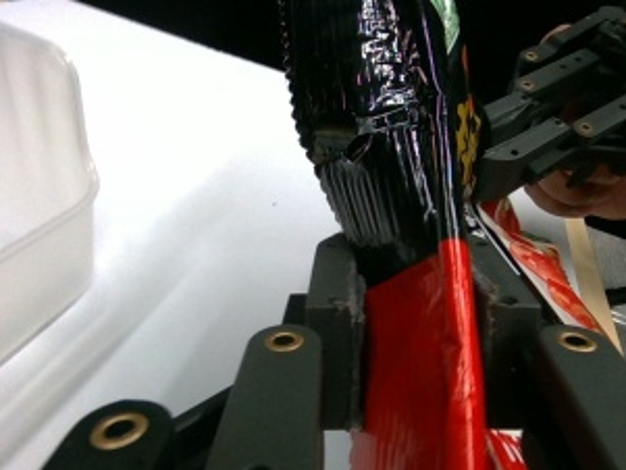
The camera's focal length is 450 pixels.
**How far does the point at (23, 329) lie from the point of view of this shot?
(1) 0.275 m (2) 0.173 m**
2

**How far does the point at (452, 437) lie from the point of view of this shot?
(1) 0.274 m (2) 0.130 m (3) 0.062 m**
3

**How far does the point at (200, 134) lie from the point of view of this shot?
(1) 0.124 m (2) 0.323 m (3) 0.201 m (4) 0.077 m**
2

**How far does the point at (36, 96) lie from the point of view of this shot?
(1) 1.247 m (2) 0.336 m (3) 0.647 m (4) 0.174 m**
4

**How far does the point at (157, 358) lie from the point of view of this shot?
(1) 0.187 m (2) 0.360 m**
1

